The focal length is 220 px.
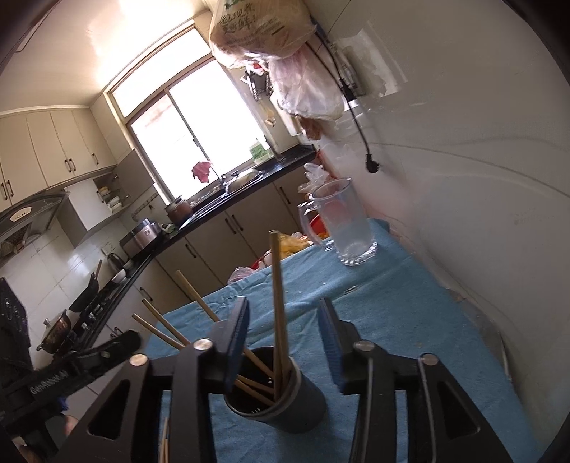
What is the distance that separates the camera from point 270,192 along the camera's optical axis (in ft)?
4.639

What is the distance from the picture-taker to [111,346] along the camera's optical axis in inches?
4.34

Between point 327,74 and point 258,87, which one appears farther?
point 258,87

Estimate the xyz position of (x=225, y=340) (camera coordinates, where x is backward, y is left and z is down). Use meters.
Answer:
(-0.079, 0.024, 0.044)

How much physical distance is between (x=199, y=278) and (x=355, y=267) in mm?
1503

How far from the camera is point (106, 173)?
1602 mm

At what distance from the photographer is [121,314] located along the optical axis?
3.187 ft

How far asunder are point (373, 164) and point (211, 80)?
1.845 metres

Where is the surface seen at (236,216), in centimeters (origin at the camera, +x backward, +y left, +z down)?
(-146.1, 32.5, -10.1)

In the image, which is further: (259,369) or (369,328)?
(369,328)

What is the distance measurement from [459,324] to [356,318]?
0.156 meters

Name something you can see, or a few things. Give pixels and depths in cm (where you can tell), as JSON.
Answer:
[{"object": "plastic bag", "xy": [257, 26]}, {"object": "holder", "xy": [285, 398], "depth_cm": 14.9}]

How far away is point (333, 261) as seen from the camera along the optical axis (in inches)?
17.70

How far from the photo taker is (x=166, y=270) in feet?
5.166

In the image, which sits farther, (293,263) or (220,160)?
(220,160)

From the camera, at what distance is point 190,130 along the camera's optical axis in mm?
1756

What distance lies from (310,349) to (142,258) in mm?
1663

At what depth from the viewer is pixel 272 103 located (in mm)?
1538
